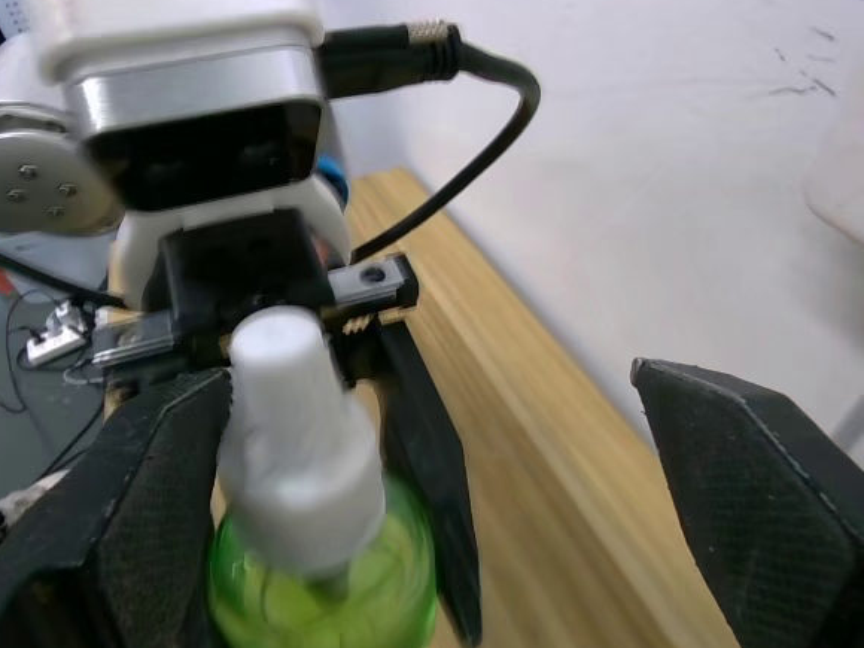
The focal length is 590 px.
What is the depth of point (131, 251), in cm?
14.4
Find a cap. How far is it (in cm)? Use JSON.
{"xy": [292, 413], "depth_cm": 8.8}
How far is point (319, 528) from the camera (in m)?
0.093
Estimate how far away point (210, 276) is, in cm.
12.9
